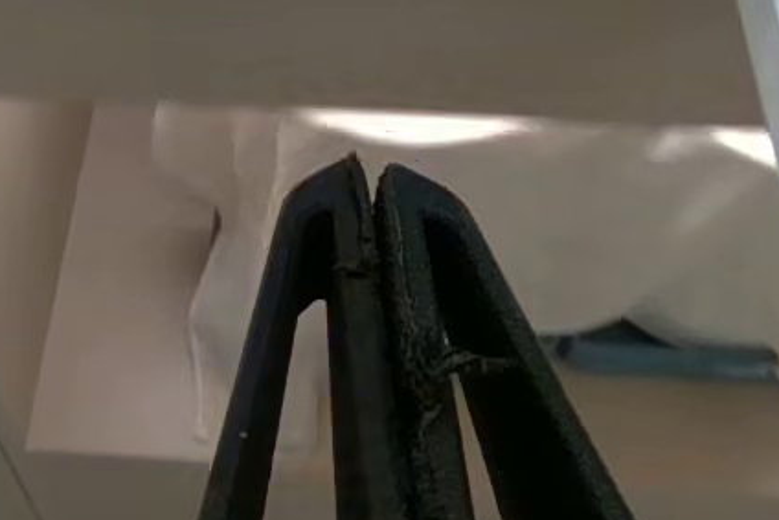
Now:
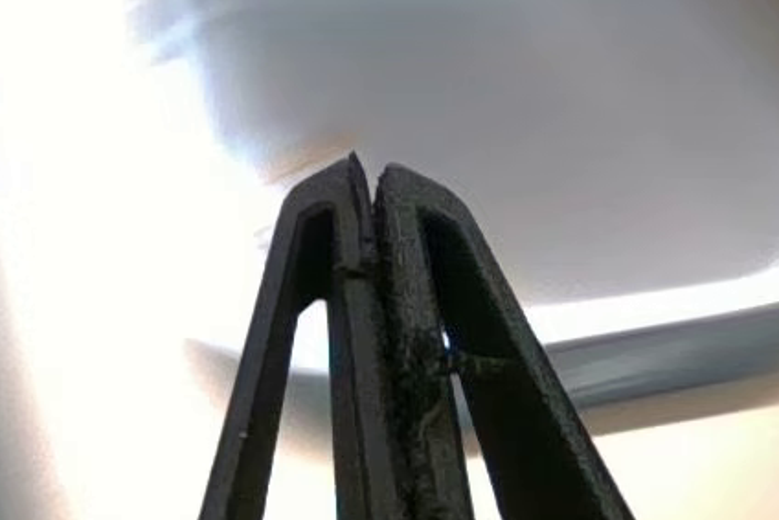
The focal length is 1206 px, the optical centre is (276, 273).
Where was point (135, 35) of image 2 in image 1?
out of view
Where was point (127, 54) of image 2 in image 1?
out of view
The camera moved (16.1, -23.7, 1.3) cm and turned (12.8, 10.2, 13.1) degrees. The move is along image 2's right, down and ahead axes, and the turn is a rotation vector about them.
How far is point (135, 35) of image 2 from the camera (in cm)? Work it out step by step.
In image 1: out of view, so can't triangulate
Estimated depth: about 74.5 cm
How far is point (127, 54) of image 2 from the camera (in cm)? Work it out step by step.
In image 1: out of view, so can't triangulate
Estimated depth: about 73.0 cm
